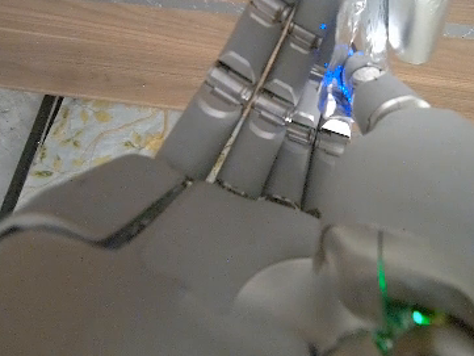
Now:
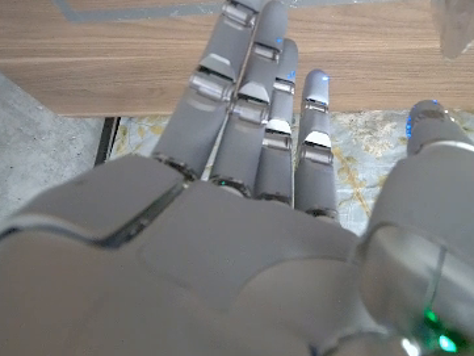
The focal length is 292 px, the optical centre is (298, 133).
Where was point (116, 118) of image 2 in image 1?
[57, 98]
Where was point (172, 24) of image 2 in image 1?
[114, 10]
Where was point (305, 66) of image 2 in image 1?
hidden
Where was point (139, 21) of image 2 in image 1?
[74, 1]
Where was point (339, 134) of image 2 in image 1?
hidden
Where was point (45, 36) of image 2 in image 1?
out of view
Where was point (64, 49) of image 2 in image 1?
out of view
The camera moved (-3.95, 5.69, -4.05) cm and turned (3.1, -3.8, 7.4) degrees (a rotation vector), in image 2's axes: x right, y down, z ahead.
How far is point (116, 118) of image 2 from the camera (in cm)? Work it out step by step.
In image 1: (57, 98)
Lens distortion: small
With the camera's turn undone = (57, 98) rotated by (-3.1, 3.8, -7.4) degrees = (87, 144)
Parallax in x = 87 - 116 = -29 px
Pixels from centre = 87 - 298 = -211 px
Depth = (focal length * move right - pixels from centre * move ahead) / parallax = (292 * (-3.95) - (-211) * (-4.05)) / (-29) = (-1153.4 - 854.55) / (-29) = -2007.95 / (-29) = 69.2 cm
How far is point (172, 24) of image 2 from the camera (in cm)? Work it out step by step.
In image 1: (114, 10)
Lens distortion: small, but non-square pixels can throw off triangulation
Depth by eye ~ 44.7 cm
